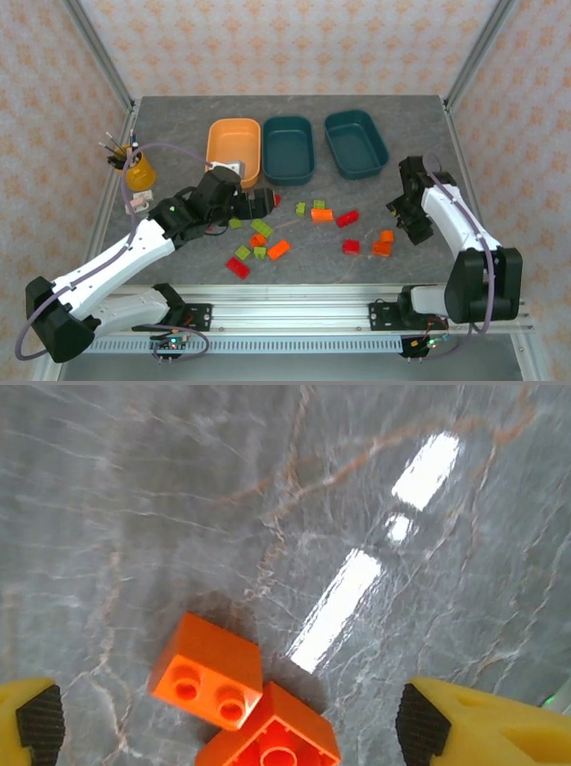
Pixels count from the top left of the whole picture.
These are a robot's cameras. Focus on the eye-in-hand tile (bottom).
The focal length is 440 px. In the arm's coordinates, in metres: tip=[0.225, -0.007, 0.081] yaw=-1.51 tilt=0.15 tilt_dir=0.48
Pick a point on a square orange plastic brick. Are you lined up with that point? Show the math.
Square orange plastic brick: pixel (266, 759)
Spot straight below the gripper: (241, 569)
Offset right in the picture: about 0.011 m
Offset up in the picture: about -0.066 m
Picture right, in the arm's axes = (cos(yaw), sin(yaw)) = (cos(-1.51), sin(-1.51)) = (0.061, -0.998)
Picture up, in the arm's axes = (-sin(yaw), cos(yaw)) = (0.998, 0.061)
Move = offset right * picture right + offset up * picture up = 0.011 * (0.061, -0.998) + (-0.066) * (0.998, 0.061) = (-0.065, -0.015) m
Goal = tip + move = (0.225, -0.007) + (-0.065, -0.015) = (0.160, -0.022) m
Distance to move = sqrt((-0.065)^2 + (-0.015)^2) = 0.067 m
Lined up (within 0.02 m)? 0.067 >= 0.02, so no
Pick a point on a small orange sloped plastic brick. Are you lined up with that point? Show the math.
Small orange sloped plastic brick: pixel (204, 673)
Spot straight below the gripper: (241, 569)
Offset right in the picture: about -0.010 m
Offset up in the picture: about -0.023 m
Picture right, in the arm's axes = (cos(yaw), sin(yaw)) = (cos(-1.51), sin(-1.51)) = (0.061, -0.998)
Picture up, in the arm's axes = (-sin(yaw), cos(yaw)) = (0.998, 0.061)
Move = offset right * picture right + offset up * picture up = -0.010 * (0.061, -0.998) + (-0.023) * (0.998, 0.061) = (-0.024, 0.009) m
Goal = tip + move = (0.225, -0.007) + (-0.024, 0.009) = (0.201, 0.002) m
Distance to move = sqrt((-0.024)^2 + 0.009^2) = 0.026 m
Lined up (within 0.02 m)? 0.026 >= 0.02, so no
